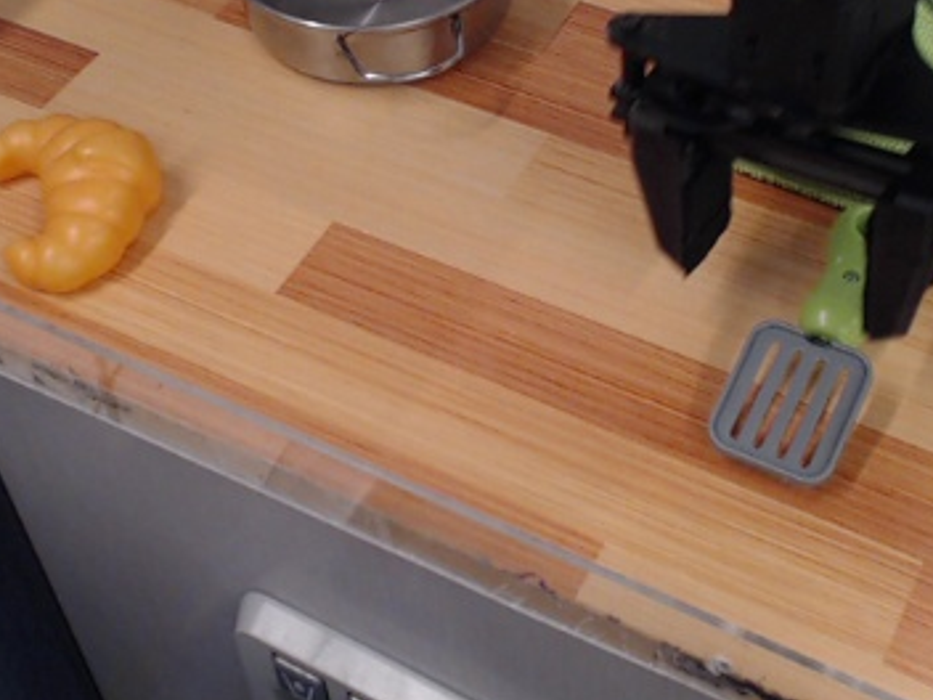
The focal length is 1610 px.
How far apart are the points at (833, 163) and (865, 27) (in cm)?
3.9
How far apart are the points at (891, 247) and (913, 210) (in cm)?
1.4
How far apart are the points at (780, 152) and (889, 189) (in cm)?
3.0
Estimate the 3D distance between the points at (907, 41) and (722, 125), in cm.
4.8
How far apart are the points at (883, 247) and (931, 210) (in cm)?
1.9
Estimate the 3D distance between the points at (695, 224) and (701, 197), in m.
0.007
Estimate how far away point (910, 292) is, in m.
0.381
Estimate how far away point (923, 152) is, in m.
0.368
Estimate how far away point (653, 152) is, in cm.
39.8
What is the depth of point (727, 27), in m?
0.391
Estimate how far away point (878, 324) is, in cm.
39.5
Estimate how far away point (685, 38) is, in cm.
39.0
